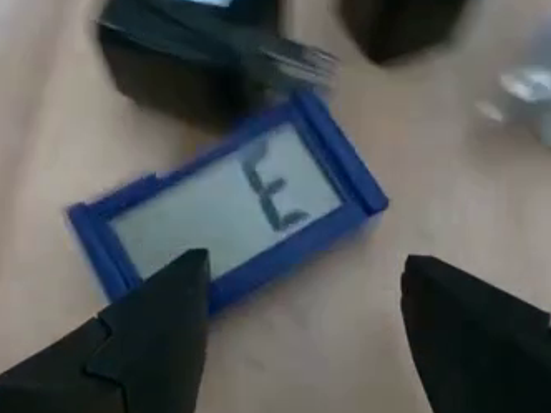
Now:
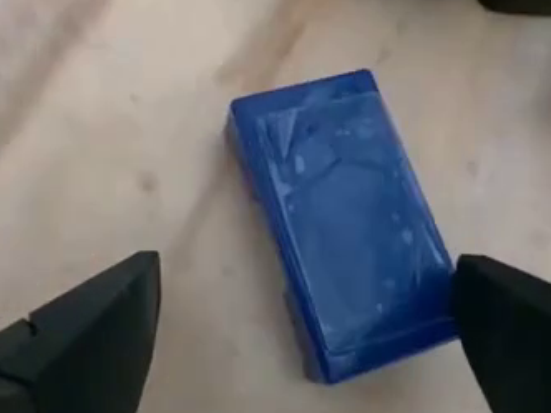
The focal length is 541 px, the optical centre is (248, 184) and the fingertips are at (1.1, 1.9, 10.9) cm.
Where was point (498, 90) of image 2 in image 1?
[428, 136]
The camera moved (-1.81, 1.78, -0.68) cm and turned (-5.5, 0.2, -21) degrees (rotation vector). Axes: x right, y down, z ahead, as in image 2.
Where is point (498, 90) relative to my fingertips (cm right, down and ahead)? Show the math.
Match in image 1: (428, 136)
Lens distortion: small
With the camera's turn undone = (428, 136) rotated by (5.5, -0.2, 21) degrees = (442, 153)
Shift in y = 153 - 90 = 63 px
Pixels from centre = 153 - 184 = -31 px
Depth = (focal length * move down - pixels from centre * move ahead) / shift = (541 * 1.78 - (-31) * (-0.68)) / 63 = (962.98 - 21.08) / 63 = 941.9 / 63 = 15.0 cm
Right of the camera = (x - centre x) * depth / focal length = (498 - 248) * 15.0 / 541 = 6.9 cm
Down from the camera = (y - centre y) * depth / focal length = (90 - 184) * 15.0 / 541 = -2.6 cm
Offset = (right, down, depth) - fingertips = (6.9, -2.6, 15.0) - (1.1, 1.9, 10.9) = (5.8, -4.5, 4.1) cm
Between the fingers? no
